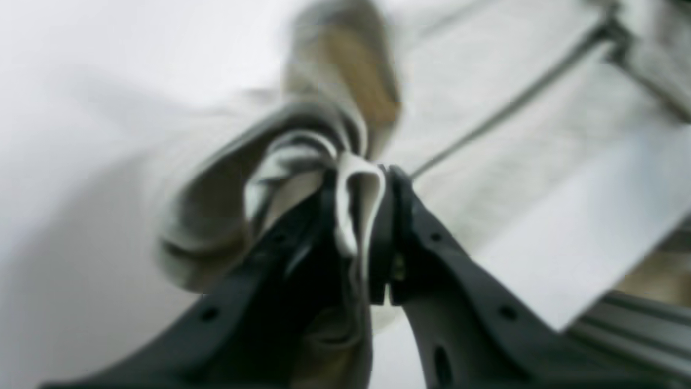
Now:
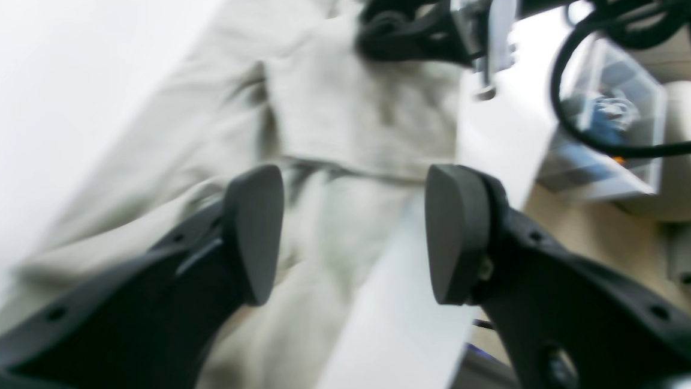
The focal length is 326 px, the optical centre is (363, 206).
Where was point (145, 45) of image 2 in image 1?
out of view
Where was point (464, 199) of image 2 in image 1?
moved
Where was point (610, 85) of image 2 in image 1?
out of view
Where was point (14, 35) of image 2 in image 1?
out of view
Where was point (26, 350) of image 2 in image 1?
on the gripper
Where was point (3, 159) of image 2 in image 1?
out of view
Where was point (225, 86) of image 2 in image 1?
out of view
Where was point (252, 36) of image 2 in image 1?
out of view
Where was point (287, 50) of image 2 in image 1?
out of view
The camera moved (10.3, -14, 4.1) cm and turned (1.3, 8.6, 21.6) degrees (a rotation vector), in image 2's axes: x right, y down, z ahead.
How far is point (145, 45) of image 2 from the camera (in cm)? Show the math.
In image 1: out of view, so can't triangulate
Estimated depth ≈ 20.5 cm
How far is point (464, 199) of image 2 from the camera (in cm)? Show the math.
In image 1: it moved, so can't triangulate
Estimated depth ≈ 8.3 cm
